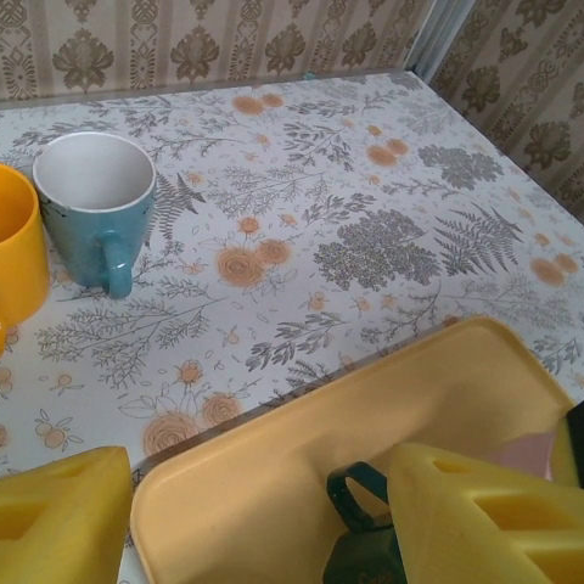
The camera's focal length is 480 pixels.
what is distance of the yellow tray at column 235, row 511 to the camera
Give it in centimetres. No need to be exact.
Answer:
approximately 31 cm
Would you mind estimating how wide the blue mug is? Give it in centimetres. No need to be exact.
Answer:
approximately 7 cm
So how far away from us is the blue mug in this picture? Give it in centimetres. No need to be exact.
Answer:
approximately 36 cm
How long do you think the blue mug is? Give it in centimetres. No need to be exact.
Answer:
approximately 11 cm
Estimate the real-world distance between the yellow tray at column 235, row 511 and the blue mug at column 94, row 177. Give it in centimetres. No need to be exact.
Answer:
approximately 26 cm
